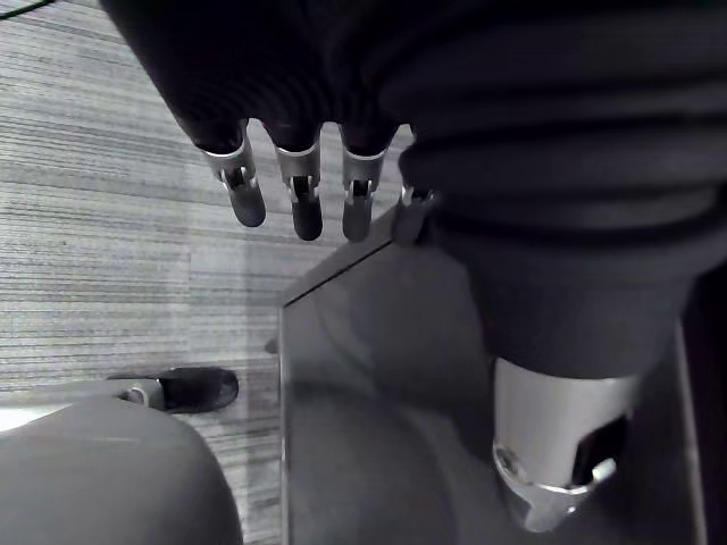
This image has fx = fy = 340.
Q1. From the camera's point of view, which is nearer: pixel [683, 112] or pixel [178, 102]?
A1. pixel [683, 112]

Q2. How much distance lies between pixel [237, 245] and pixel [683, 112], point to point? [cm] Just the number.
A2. 66.0

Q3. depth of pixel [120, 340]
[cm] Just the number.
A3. 56.8

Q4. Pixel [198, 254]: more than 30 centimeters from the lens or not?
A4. yes

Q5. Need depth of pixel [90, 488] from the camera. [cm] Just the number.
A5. 15.9

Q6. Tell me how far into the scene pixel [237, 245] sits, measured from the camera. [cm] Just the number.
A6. 63.5

